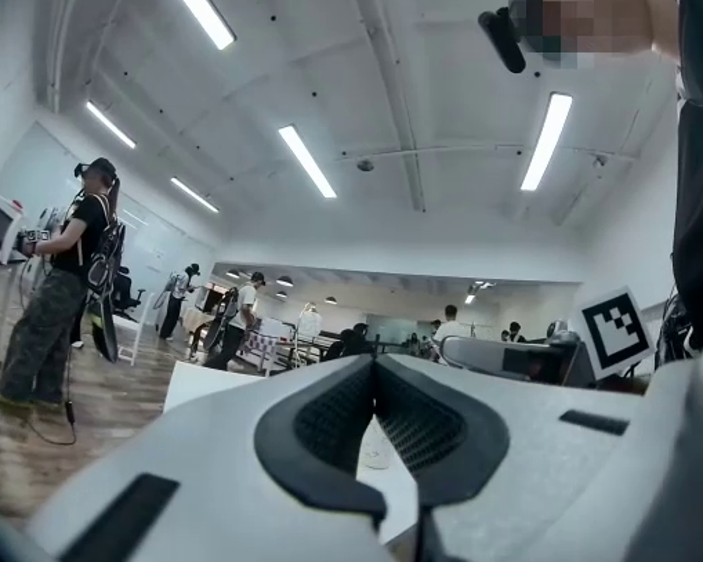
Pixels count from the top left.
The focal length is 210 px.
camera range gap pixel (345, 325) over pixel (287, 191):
5.2 feet
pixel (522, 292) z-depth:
14.4 feet
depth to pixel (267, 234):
15.7 feet
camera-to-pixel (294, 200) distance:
14.8 feet
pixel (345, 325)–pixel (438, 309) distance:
8.3 feet
